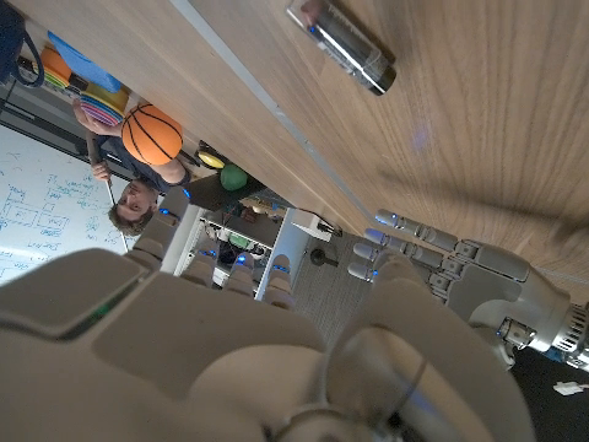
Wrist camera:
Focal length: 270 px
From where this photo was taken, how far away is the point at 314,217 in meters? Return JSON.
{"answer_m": 0.781}
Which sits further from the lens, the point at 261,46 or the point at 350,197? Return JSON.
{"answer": "point at 350,197"}
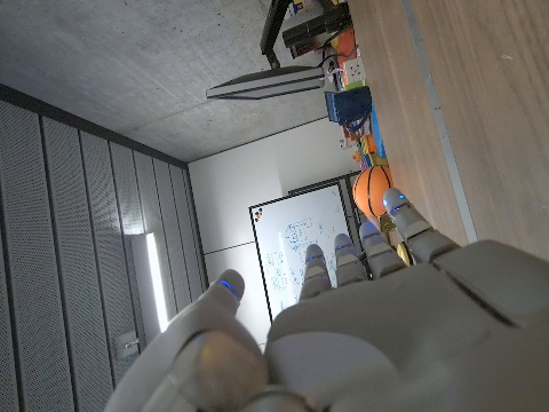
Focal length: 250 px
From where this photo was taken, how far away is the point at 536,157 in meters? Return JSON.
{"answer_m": 0.130}
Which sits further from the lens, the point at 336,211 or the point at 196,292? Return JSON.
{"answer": "point at 196,292"}
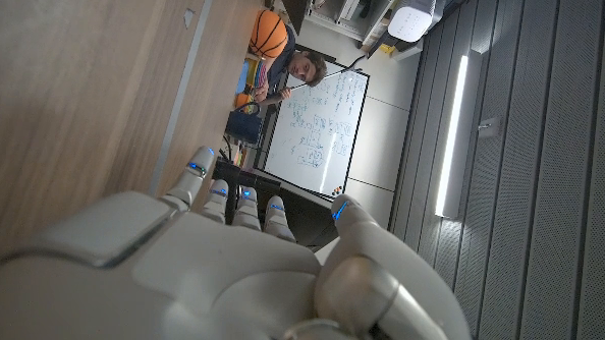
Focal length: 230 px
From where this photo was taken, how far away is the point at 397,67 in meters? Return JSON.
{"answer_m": 2.562}
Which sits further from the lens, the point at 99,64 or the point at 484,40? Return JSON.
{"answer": "point at 484,40"}
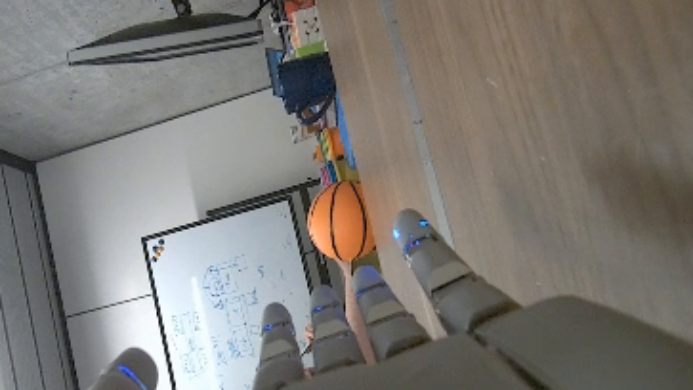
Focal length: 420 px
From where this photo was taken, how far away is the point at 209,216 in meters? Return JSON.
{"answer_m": 2.089}
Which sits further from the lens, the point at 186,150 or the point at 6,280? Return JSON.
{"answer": "point at 186,150"}
